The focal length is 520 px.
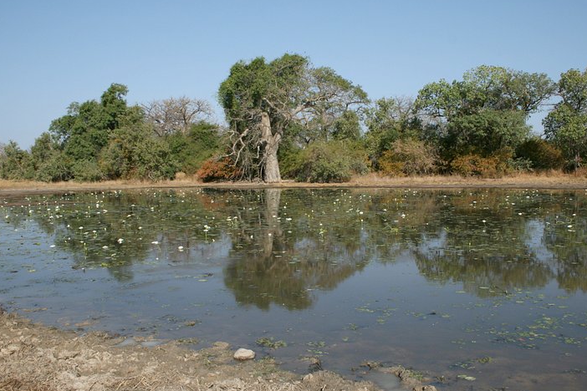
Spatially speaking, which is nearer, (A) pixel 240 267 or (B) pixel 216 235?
(A) pixel 240 267

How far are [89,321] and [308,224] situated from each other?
9724mm

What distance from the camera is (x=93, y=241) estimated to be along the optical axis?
14.0 meters

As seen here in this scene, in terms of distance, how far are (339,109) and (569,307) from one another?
116 feet

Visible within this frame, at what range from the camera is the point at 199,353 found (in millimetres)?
5718

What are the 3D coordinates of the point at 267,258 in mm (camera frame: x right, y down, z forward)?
(-545, 1355, 11161)

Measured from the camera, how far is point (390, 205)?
22.0 metres

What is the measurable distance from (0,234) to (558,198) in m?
22.8

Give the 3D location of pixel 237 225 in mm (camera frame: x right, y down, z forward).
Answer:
(-1746, 960, 16398)

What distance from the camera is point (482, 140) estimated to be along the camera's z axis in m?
37.1

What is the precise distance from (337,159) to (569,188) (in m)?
15.0

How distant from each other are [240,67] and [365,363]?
36.7 m

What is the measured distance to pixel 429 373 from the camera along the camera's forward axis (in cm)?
508

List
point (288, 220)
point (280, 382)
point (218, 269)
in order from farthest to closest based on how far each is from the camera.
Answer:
point (288, 220) > point (218, 269) > point (280, 382)

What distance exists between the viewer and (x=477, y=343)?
19.3 feet

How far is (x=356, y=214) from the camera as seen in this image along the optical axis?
1878 cm

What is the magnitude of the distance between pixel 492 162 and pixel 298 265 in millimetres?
28627

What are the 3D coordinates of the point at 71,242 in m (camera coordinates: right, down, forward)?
(-5.89, 1.25, 13.96)

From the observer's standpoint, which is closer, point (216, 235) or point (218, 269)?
point (218, 269)

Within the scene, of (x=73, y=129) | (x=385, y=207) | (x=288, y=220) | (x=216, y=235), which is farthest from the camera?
(x=73, y=129)

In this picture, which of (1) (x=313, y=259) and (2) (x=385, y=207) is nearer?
(1) (x=313, y=259)

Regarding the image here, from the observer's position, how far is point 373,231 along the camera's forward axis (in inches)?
581

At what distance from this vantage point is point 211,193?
33423 mm
